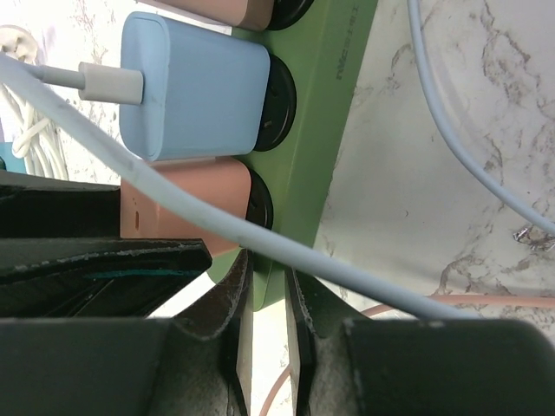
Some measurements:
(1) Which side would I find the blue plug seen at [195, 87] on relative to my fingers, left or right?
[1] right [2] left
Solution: 2
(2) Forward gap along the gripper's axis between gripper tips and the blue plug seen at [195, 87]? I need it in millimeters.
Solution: 13 millimeters
